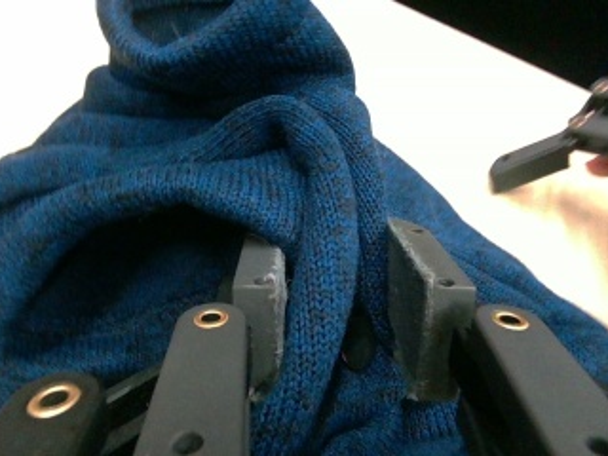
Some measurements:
The blue knit sweater at pixel (183, 190) — depth? Roughly is fine. ~0.09 m
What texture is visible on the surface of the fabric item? A ribbed knit texture
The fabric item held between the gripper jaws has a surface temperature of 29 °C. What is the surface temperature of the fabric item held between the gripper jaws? 29 °C
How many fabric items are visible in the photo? There is one fabric item visible.
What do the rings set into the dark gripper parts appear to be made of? Brass-coloured metal
